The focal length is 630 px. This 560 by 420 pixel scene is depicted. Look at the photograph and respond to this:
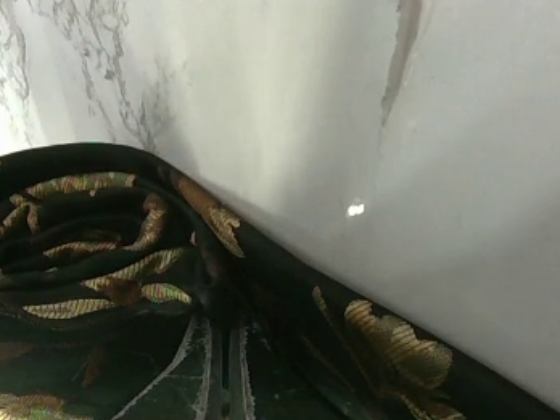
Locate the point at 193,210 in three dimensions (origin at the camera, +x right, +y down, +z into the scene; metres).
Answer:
(-0.019, 0.000, 0.139)

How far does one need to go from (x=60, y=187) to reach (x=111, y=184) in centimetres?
1.2

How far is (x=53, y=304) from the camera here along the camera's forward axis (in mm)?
123

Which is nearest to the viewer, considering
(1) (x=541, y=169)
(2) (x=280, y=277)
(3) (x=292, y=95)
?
(1) (x=541, y=169)

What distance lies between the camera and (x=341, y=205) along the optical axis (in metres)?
0.107

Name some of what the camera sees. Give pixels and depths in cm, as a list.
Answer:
- roll (50, 267): 13.9 cm

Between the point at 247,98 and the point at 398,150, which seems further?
the point at 247,98

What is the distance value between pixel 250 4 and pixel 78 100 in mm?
85

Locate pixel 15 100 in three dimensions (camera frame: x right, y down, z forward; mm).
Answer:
(-90, -37, 208)

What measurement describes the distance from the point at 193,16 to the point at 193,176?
0.130 feet

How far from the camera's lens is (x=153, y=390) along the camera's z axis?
94 mm

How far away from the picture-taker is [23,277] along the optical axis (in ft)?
0.417

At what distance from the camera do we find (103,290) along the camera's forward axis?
12.6 centimetres

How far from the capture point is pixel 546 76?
0.070 meters

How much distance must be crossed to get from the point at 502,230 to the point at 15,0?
14.3cm

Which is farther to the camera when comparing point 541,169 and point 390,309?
point 390,309

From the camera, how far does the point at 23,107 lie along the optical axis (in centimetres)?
20.5

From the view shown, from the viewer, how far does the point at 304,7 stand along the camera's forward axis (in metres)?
0.091
